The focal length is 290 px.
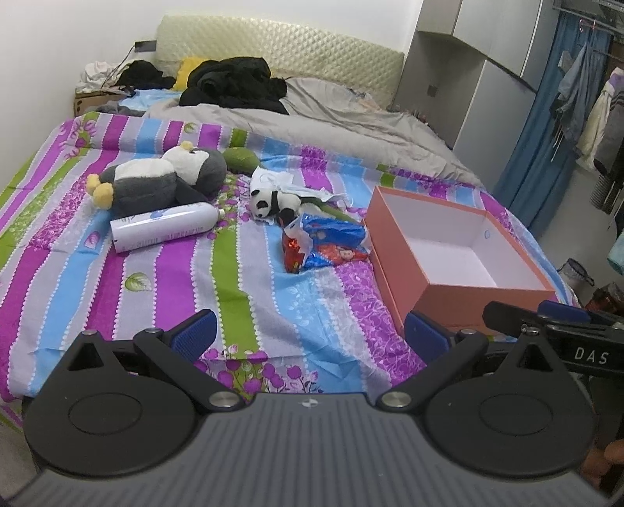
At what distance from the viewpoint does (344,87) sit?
132.8 cm

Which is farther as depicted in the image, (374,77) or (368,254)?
(374,77)

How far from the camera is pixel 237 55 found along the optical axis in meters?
1.686

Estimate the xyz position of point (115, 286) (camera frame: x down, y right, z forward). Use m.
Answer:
(0.067, -0.313, 0.388)

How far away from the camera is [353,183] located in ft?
2.808

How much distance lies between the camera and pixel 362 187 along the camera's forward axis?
2.772 feet

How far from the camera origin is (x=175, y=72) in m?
1.630

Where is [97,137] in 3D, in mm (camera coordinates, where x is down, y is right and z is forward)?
(-342, -679, 698)

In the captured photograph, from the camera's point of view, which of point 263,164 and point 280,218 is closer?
point 280,218

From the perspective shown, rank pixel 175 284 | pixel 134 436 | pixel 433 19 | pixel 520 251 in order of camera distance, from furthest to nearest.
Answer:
1. pixel 433 19
2. pixel 520 251
3. pixel 175 284
4. pixel 134 436

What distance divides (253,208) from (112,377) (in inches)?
22.05

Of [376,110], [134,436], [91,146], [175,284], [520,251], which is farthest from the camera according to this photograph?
[376,110]

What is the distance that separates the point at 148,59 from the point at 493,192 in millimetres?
3152

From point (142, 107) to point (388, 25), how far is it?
73.12 inches

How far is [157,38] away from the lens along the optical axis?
4.818ft

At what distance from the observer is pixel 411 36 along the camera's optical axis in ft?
5.921

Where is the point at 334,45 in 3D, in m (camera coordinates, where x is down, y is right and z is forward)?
(-1.441, 0.168, 1.757)

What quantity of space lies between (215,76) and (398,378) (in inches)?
49.77

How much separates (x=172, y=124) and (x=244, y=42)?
4.435ft

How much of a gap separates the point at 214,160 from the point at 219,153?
1.52 inches

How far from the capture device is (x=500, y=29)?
1336 millimetres

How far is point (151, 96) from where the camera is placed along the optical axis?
4.294ft

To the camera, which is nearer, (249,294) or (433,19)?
(249,294)
